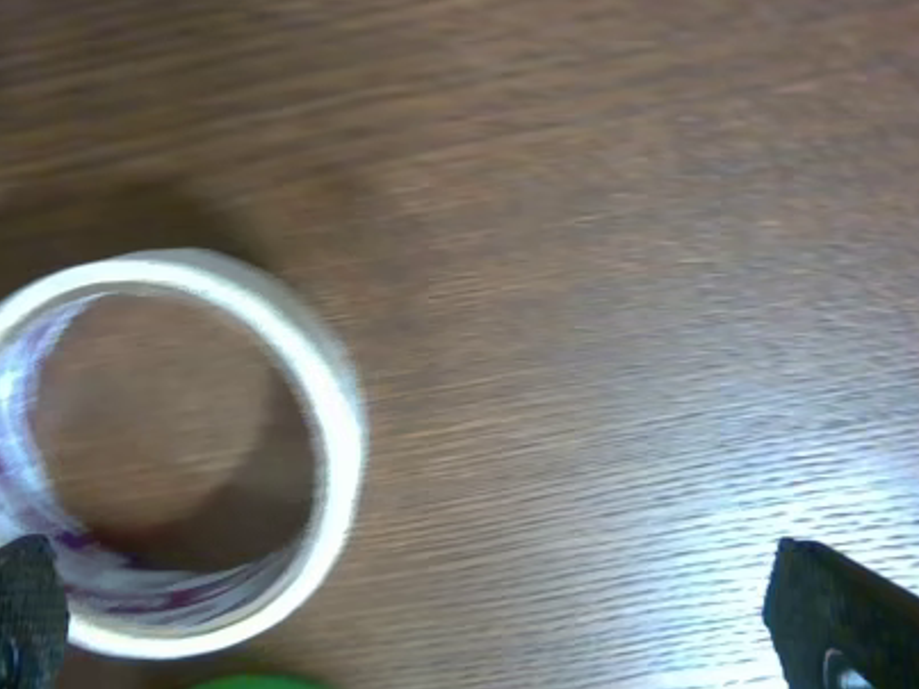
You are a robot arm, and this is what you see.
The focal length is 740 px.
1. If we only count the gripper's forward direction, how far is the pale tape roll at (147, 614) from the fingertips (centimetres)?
5.7cm
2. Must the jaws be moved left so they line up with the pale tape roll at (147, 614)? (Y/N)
Y
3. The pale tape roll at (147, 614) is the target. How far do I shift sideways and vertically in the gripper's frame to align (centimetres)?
left 6.6cm / down 7.0cm
